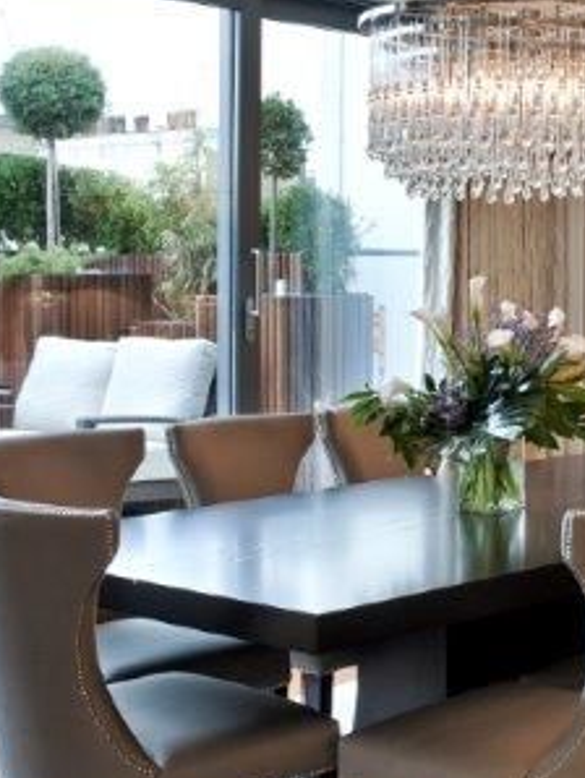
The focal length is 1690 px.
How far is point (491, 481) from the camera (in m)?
4.254
